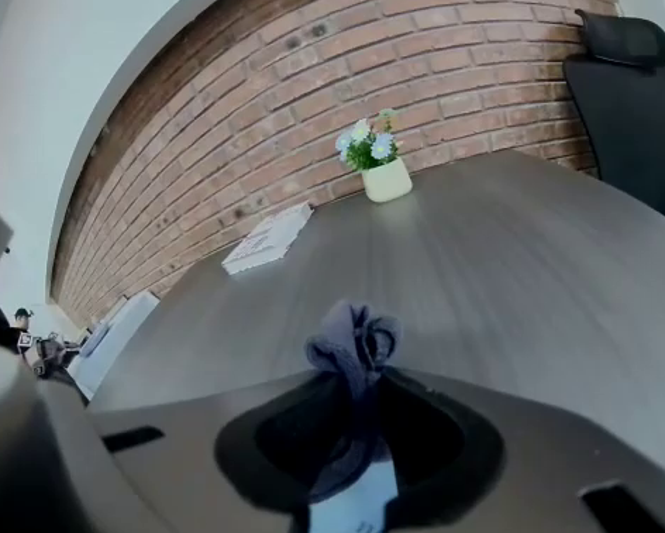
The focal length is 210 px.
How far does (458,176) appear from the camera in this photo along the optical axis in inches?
15.75

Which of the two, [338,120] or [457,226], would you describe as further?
[338,120]

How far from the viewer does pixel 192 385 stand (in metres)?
0.247

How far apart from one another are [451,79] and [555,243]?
49.0cm

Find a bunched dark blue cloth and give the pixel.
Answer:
[351, 340]

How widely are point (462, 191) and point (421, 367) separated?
1.130 ft

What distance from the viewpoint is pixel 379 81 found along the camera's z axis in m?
0.413

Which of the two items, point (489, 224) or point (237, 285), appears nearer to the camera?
point (489, 224)

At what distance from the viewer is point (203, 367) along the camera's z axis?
0.269 m

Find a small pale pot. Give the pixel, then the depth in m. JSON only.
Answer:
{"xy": [386, 181], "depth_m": 0.424}

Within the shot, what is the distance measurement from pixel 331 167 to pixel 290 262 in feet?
1.047

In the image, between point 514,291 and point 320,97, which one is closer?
point 514,291

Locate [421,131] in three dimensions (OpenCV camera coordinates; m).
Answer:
(0.223, -0.352, 0.464)

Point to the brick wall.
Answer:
[334,34]

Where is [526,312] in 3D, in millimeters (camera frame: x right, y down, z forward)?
(160, 39, 132)

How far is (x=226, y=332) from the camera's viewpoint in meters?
0.315

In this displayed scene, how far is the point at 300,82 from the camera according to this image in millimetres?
443

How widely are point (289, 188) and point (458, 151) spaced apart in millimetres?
493

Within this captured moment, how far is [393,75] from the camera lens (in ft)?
1.308

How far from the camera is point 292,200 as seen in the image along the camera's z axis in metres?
0.638
